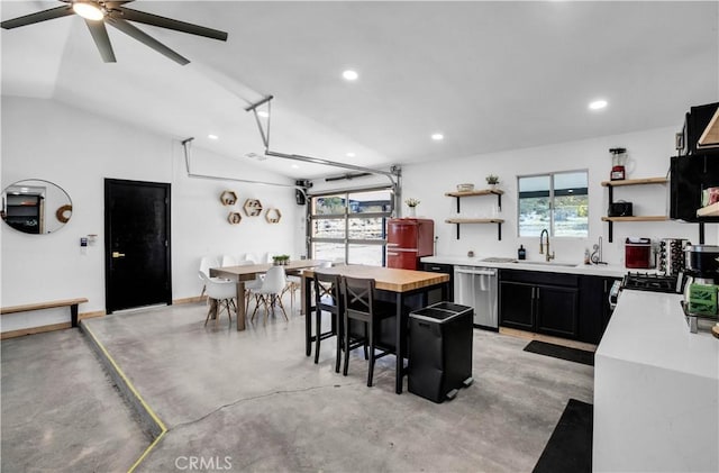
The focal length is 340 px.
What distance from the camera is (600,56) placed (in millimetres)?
2557

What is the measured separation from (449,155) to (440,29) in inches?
112

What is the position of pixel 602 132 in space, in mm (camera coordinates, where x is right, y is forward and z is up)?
(2795, 3877, 1201)

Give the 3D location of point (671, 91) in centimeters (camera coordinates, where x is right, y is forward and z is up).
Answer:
(272, 294, 126)

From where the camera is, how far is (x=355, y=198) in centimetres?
712

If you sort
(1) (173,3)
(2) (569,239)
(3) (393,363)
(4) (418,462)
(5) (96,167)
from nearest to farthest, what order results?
(4) (418,462)
(1) (173,3)
(3) (393,363)
(2) (569,239)
(5) (96,167)

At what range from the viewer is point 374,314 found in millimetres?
2863

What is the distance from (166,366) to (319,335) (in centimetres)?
152

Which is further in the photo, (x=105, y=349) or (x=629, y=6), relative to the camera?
(x=105, y=349)

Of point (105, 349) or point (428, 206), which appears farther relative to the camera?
point (428, 206)

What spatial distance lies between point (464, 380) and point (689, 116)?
93.3 inches

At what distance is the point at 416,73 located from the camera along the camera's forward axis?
10.1 ft

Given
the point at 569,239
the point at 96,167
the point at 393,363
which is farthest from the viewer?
the point at 96,167

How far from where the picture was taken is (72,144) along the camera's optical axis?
4977 millimetres

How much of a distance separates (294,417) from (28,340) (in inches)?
168

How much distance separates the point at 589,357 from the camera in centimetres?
344

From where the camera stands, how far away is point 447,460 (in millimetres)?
1932

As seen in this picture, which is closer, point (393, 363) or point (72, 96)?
point (393, 363)

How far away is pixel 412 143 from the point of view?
4.85m

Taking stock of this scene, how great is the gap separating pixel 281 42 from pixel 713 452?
11.3ft

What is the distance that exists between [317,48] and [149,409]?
3.15m

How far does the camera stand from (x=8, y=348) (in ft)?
13.3

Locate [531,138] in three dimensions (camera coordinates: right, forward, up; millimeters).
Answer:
(2176, 4258, 1233)
